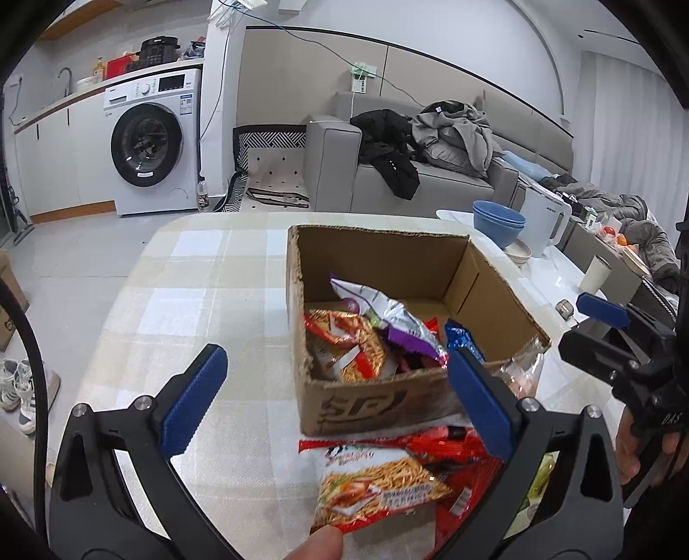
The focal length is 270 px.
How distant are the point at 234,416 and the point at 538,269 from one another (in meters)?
1.204

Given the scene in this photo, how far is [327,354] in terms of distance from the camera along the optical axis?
23.9 cm

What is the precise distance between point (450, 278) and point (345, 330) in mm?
225

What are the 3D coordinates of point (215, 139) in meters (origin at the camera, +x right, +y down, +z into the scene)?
(-0.889, -0.962, 1.606)

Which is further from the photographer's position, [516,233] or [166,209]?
[166,209]

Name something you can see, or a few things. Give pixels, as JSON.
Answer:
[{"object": "orange-and-red noodle-snack packet", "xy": [379, 487]}]

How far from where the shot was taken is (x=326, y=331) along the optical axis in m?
0.244

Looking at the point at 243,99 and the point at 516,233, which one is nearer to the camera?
the point at 516,233

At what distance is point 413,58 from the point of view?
6.595 feet

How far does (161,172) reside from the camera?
1547 mm

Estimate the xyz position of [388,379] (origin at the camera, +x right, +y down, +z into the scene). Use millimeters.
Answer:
(34, 73, 169)

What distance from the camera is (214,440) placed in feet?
0.700

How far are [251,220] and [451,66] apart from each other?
9.781 feet

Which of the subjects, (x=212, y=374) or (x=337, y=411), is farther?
(x=337, y=411)

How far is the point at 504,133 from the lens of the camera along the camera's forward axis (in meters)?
2.554

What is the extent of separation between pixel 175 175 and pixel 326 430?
2070mm

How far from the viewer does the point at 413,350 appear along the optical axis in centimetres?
23.7

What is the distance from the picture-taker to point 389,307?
0.830 ft
